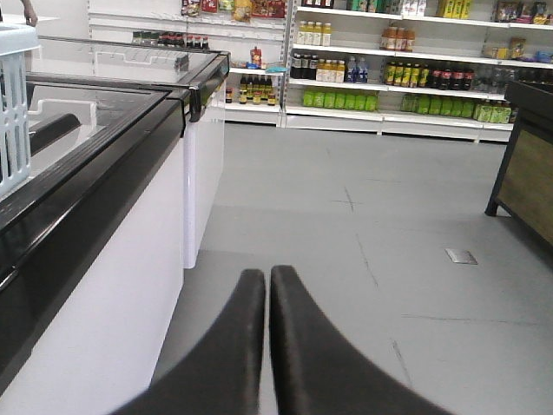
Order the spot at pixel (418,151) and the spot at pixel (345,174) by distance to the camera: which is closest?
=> spot at pixel (345,174)
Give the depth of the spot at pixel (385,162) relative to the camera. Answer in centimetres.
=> 325
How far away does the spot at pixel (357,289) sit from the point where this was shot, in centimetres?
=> 176
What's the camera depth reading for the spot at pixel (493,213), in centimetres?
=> 252
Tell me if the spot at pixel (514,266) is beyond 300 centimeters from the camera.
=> no
